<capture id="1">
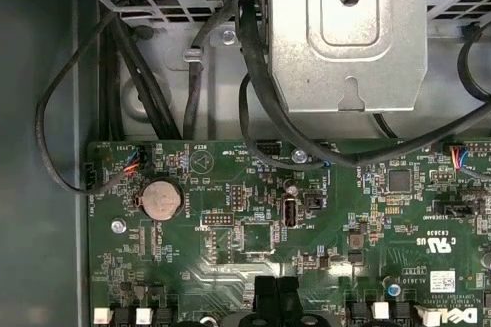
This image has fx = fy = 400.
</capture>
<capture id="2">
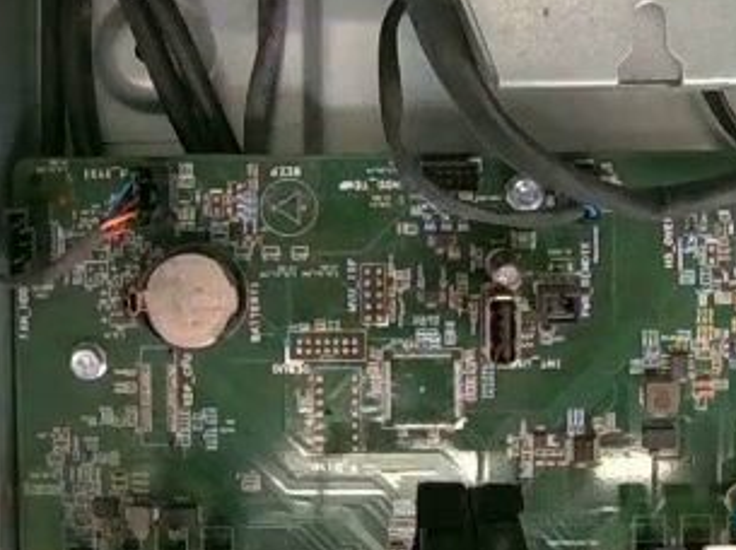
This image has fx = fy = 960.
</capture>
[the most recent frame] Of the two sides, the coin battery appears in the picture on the left.
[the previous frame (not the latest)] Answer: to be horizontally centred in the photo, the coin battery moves right.
